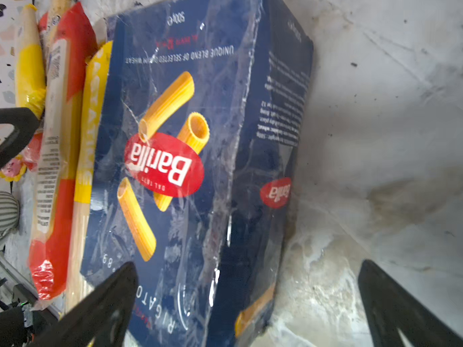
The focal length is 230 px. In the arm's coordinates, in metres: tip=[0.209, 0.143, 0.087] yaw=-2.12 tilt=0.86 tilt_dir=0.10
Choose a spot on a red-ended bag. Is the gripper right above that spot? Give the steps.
Red-ended bag: at (60, 120)
Where the gripper would land: (305, 240)
Offset right in the picture ≈ -0.238 m
Offset up in the picture ≈ 0.101 m
Picture right, in the arm's axes = (cos(yaw), sin(yaw)) = (cos(-2.12), sin(-2.12)) = (-0.522, -0.853)
Picture up, in the arm's axes = (-sin(yaw), cos(yaw)) = (0.853, -0.522)
Move = offset right × picture right + offset up × picture up = -0.238 × (-0.522, -0.853) + 0.101 × (0.853, -0.522) = (0.210, 0.150) m
Goal = tip + move = (0.209, 0.143) + (0.210, 0.150) = (0.419, 0.293) m
Length of the move = √(0.210² + 0.150²) = 0.258 m
Lined up (within 0.02 m)? 0.258 ≥ 0.02, so no
